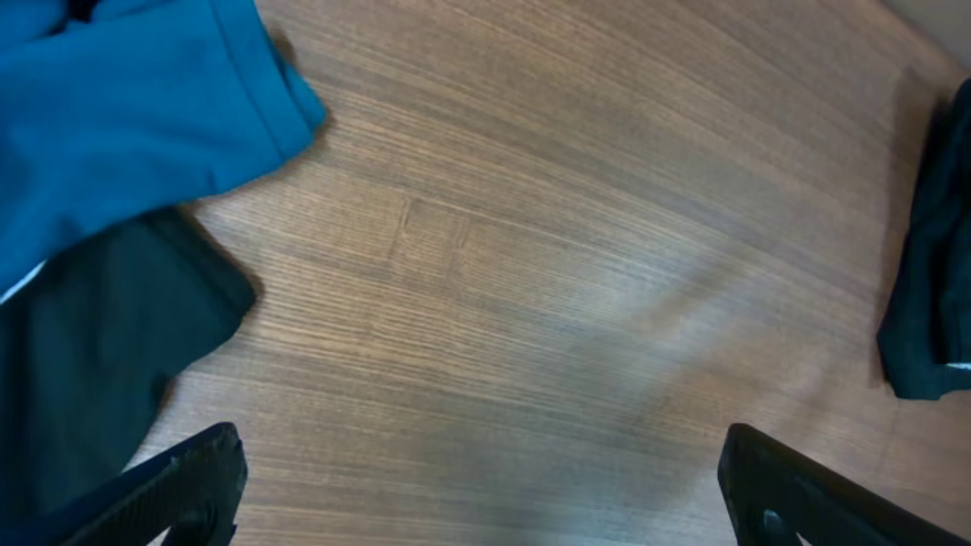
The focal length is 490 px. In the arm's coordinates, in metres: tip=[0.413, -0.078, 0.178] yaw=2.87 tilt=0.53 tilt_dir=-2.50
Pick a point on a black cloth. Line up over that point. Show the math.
Black cloth: at (137, 301)
Going straight down, the gripper lands at: (368, 320)
Error right in the picture: about -0.105 m
Error up in the picture: about 0.014 m
Picture right, in the arm's axes = (cos(yaw), sin(yaw)) = (cos(2.87), sin(2.87)) = (-0.963, 0.268)
Picture up, in the arm's axes = (-sin(yaw), cos(yaw)) = (-0.268, -0.963)
Move = error right * picture right + error up * picture up = -0.105 * (-0.963, 0.268) + 0.014 * (-0.268, -0.963) = (0.097, -0.042) m
Target = tip + move = (0.413, -0.078) + (0.097, -0.042) = (0.510, -0.120) m
Distance to move = sqrt(0.097^2 + (-0.042)^2) = 0.106 m
Lined up before moving (within 0.02 m)? 0.106 >= 0.02, so no
